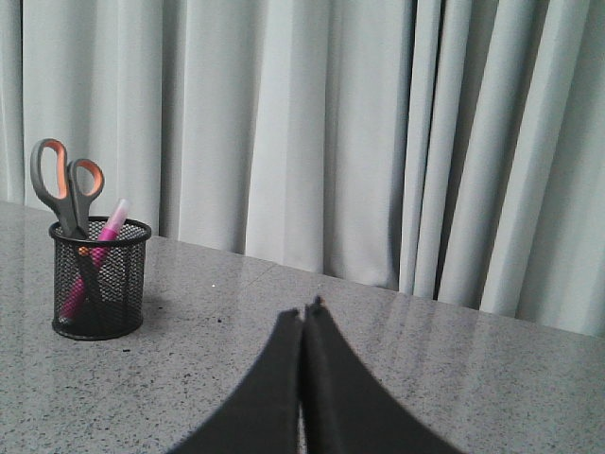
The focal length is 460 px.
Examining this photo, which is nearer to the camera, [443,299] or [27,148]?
[443,299]

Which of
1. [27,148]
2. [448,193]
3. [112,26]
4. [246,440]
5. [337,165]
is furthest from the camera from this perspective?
[27,148]

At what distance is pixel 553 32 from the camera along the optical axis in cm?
55.7

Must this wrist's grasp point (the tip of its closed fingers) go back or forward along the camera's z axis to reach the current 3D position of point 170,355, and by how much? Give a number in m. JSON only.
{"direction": "forward", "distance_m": 0.303}

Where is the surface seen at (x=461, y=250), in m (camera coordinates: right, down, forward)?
(0.217, 0.046, 0.648)

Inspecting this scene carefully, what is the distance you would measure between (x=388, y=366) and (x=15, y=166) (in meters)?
0.741

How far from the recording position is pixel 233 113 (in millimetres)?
711

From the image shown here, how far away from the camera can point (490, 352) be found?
51.6cm

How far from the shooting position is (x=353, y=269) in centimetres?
73.1

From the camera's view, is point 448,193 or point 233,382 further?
point 448,193

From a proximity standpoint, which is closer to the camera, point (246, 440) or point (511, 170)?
point (246, 440)

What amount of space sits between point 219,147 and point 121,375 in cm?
41.6

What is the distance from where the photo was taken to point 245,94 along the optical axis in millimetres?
710

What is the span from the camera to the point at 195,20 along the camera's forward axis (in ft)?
2.178

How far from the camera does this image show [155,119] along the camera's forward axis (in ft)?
2.427

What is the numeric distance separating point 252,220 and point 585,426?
49.3 centimetres

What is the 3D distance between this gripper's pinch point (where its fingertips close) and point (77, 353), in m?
0.358

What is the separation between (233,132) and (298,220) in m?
0.171

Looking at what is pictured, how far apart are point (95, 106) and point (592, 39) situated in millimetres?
752

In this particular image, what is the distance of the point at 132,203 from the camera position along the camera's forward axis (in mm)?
770

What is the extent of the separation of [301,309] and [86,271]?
243mm

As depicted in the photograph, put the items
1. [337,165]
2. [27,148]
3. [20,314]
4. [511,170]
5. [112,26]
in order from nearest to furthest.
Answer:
[20,314], [511,170], [337,165], [112,26], [27,148]

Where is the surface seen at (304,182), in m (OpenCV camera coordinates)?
(-0.002, -0.052, 0.682)

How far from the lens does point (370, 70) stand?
2.159 ft

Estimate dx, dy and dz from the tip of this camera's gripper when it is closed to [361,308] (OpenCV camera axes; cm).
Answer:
(6.9, 8.4, 46.8)

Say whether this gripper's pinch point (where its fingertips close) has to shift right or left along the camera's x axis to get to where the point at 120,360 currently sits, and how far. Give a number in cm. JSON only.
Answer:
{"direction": "left", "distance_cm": 16.0}

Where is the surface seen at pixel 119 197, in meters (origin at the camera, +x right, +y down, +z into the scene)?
(-0.310, -0.033, 0.773)
